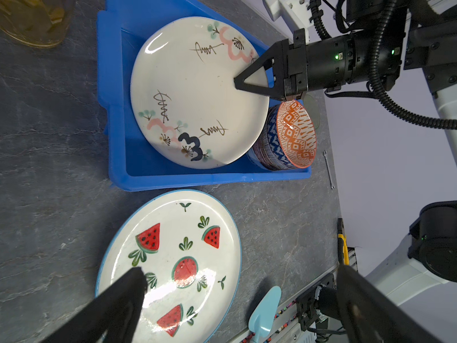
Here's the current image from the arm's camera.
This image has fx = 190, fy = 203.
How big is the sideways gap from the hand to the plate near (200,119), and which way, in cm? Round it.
left by 5 cm

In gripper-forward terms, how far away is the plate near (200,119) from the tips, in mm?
roughly 235 mm

